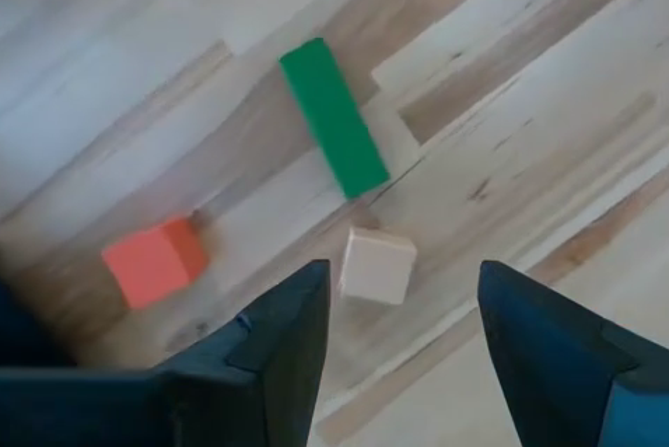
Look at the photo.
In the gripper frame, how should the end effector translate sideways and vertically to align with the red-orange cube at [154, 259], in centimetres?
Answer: 10.6 centimetres to the left; 3.6 centimetres down.
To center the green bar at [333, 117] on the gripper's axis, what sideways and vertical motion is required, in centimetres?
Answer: 2.8 centimetres to the left; 2.1 centimetres up.
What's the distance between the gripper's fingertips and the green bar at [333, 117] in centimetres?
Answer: 12.3 centimetres.
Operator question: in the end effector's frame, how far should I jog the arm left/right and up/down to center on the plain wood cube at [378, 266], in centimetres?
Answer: 0.7 centimetres to the left; 4.8 centimetres down.
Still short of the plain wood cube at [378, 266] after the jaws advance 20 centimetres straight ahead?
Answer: No.
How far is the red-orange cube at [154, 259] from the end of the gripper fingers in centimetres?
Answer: 13.9 centimetres.
